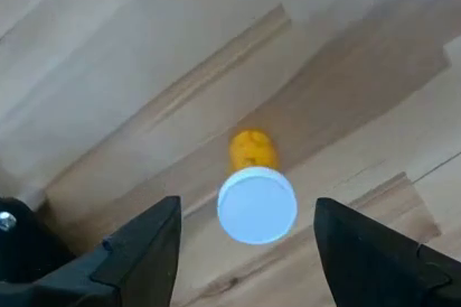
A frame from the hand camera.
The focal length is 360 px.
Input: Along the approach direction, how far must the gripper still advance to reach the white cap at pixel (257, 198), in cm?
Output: 0.6 centimeters along the approach axis.
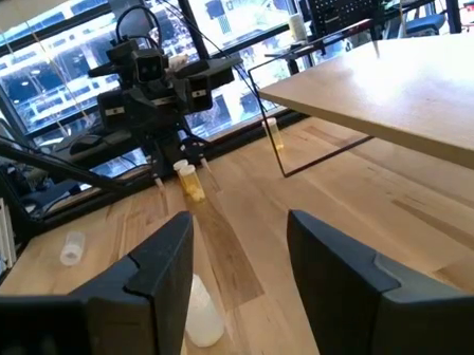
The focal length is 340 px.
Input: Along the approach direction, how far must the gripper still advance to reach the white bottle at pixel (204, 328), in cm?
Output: 14.5 centimeters along the approach axis.
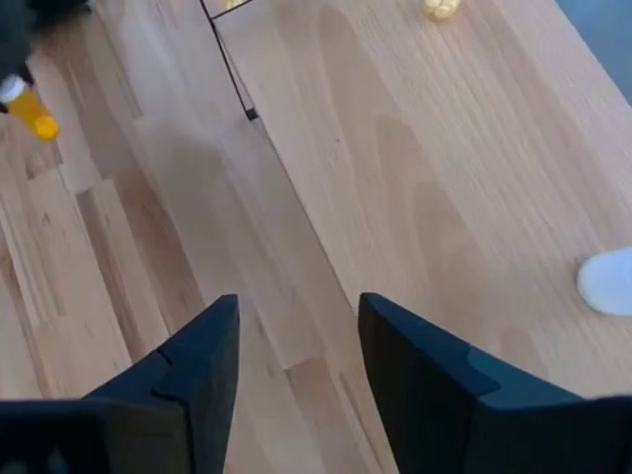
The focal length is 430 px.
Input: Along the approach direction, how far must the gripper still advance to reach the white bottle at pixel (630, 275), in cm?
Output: 7.8 centimeters along the approach axis.
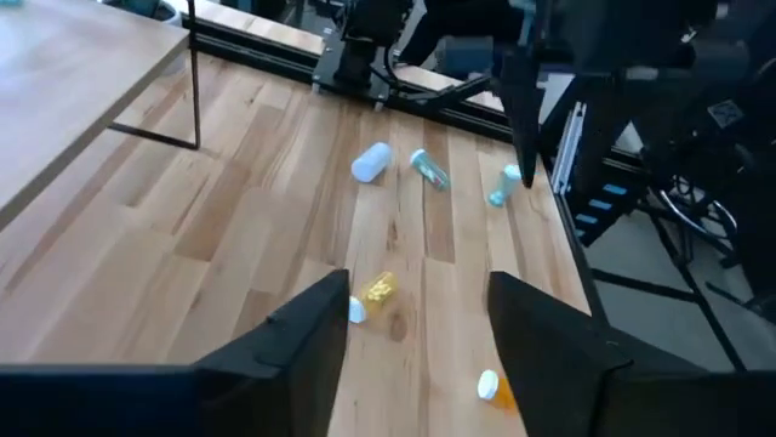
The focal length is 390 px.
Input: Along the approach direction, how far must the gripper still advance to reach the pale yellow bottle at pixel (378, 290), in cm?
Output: 26.7 centimeters along the approach axis.
